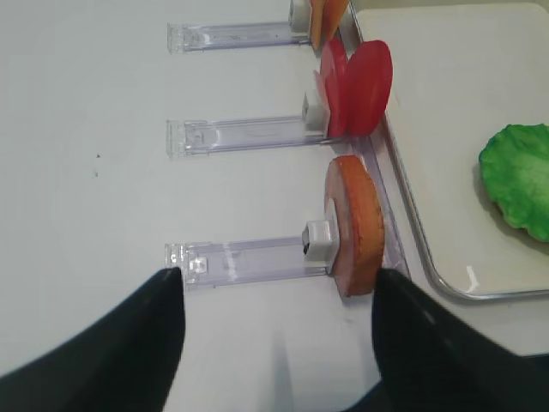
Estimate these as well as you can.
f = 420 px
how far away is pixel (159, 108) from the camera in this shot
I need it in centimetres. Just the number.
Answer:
40.9
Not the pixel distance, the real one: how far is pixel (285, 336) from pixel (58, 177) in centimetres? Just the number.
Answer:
23.6
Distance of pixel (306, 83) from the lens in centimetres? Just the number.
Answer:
43.0
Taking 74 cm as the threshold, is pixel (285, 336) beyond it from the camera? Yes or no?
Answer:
no
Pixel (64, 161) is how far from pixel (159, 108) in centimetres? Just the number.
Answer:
9.7
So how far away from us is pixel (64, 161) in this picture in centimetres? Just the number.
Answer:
37.5
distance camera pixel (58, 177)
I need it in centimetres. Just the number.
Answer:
36.7
